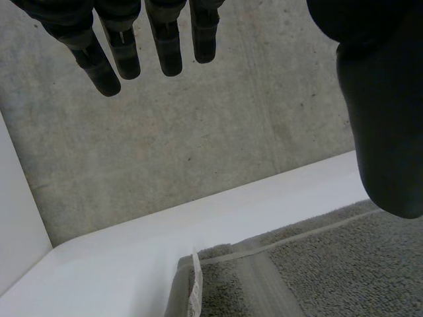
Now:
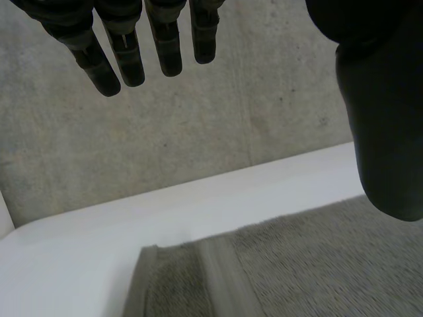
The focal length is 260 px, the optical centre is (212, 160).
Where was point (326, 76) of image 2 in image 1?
out of view
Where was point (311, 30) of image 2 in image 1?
out of view
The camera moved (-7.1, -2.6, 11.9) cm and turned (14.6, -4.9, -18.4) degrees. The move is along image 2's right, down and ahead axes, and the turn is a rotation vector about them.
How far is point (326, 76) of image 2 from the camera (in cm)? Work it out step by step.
Match in image 1: out of view, so can't triangulate
Depth ≈ 67.0 cm
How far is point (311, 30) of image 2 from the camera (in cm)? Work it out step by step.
Match in image 1: out of view, so can't triangulate
Depth ≈ 64.2 cm
